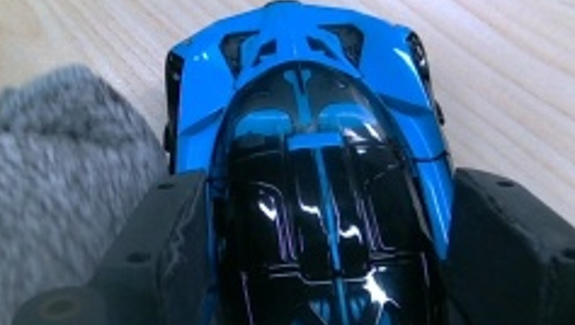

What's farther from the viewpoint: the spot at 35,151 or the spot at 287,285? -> The spot at 35,151
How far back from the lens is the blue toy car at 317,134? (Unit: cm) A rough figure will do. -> 10 cm
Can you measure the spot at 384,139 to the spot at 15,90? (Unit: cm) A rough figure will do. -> 8 cm
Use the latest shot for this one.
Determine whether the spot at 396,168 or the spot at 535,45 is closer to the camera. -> The spot at 396,168
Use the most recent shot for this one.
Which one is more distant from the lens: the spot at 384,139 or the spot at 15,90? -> The spot at 15,90
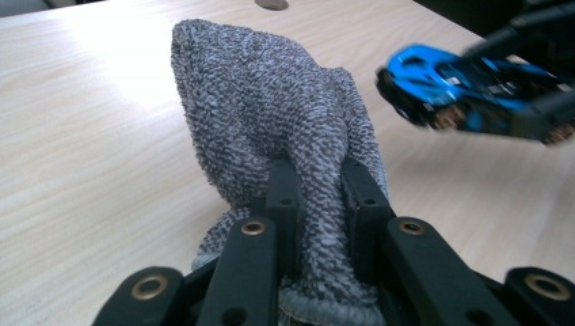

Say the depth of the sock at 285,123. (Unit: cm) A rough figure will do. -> 10 cm
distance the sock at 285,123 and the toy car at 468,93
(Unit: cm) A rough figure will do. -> 13 cm
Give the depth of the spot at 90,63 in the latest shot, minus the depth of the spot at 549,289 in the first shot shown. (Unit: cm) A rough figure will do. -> 21 cm
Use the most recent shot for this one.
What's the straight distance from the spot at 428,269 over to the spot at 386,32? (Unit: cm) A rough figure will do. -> 44 cm
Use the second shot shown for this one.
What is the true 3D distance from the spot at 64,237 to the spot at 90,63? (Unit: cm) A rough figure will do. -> 18 cm
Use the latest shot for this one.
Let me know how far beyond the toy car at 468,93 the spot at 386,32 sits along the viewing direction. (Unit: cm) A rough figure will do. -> 25 cm
